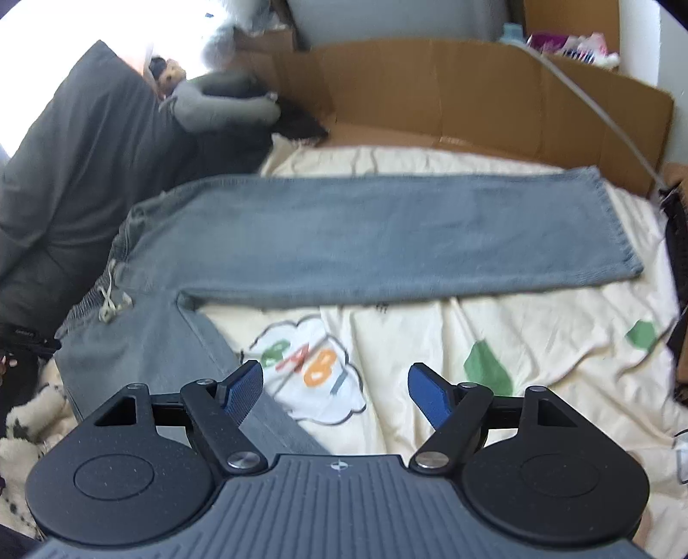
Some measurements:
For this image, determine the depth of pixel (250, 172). 23.3 in
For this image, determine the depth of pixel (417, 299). 14.5 in
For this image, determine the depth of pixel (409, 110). 23.7 in
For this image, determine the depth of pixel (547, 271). 13.2 in
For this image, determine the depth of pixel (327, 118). 30.4 in
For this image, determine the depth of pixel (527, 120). 17.1 in
